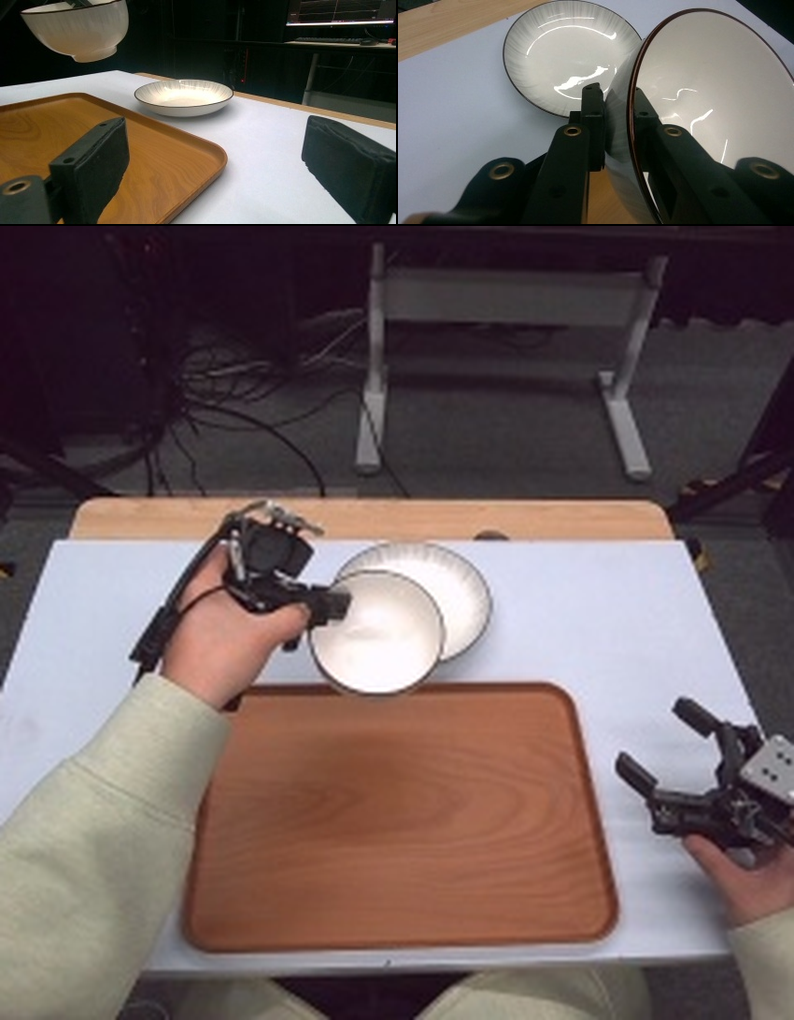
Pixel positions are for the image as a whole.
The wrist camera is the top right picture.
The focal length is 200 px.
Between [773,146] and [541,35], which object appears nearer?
[773,146]

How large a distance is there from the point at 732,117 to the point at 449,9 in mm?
395

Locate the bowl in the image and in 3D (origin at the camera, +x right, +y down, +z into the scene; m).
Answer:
(702,87), at (0.064, -0.014, 0.122)

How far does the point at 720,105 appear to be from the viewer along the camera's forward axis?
120mm

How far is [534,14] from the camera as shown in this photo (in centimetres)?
27.1

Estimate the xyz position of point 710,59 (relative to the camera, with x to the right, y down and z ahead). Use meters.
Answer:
(0.061, -0.028, 0.108)

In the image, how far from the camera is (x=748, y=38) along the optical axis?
10.1 centimetres

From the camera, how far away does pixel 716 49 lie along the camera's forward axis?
0.104 meters

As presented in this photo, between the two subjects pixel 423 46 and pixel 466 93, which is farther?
pixel 423 46

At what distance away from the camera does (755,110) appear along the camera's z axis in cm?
10.9

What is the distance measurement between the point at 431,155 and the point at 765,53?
11.46 inches

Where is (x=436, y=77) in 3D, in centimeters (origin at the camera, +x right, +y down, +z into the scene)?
(-19.4, -4.2, 24.4)

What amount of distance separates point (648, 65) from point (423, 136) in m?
0.245

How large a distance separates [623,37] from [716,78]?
0.651 feet

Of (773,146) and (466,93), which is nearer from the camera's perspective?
(773,146)

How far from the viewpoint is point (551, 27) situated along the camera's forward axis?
28.6 cm

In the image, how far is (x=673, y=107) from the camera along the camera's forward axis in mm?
134

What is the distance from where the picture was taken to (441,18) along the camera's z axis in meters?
0.300
